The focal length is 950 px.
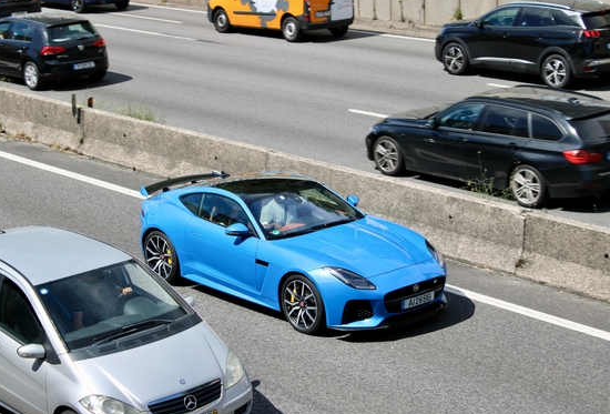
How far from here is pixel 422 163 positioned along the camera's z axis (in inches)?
581

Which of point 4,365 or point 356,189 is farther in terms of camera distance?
point 356,189

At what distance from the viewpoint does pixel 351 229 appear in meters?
9.91

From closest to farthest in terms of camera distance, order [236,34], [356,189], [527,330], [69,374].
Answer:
[69,374]
[527,330]
[356,189]
[236,34]

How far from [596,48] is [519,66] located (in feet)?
6.03

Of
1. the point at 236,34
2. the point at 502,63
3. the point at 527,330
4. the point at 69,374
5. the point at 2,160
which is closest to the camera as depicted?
the point at 69,374

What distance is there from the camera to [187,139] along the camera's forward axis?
48.5 ft

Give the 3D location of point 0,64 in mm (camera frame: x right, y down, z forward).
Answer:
(-7168, -3342, 22429)

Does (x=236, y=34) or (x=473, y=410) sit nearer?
(x=473, y=410)

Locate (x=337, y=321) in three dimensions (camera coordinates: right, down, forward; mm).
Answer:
(311, 1086, 9030)

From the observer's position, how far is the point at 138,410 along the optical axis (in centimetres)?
655

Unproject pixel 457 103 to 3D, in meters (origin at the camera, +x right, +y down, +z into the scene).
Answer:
(2.32, -1.57, 14.50)

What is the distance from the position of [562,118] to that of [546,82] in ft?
26.6

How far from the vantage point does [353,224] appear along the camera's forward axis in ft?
33.0

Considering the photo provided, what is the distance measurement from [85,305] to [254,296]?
274 centimetres

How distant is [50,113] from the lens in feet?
56.4

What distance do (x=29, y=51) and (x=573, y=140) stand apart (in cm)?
1344

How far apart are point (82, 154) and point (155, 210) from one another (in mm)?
6178

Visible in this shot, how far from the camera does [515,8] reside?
841 inches

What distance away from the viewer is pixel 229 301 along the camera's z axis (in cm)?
1029

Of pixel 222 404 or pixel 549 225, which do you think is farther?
pixel 549 225

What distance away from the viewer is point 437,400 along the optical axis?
7.89 meters

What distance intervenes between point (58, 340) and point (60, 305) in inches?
13.9
